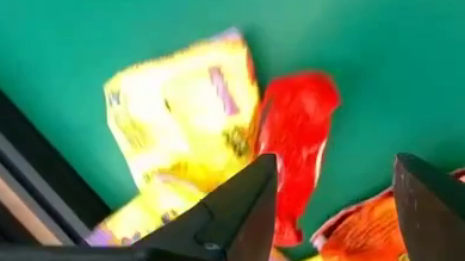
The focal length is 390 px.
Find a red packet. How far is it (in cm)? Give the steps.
Pixel: (297, 144)
Edges: (255, 147), (320, 165)
Size in the image = sqrt((320 - 255)^2 + (165 - 147)^2) = 67 px
True size: about 3.0 cm
Distance = focal length * true size / size in the image = 390 * 3.0 / 67 = 17.5 cm
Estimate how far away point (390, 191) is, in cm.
17.6
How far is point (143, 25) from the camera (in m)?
0.180
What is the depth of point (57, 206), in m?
0.190
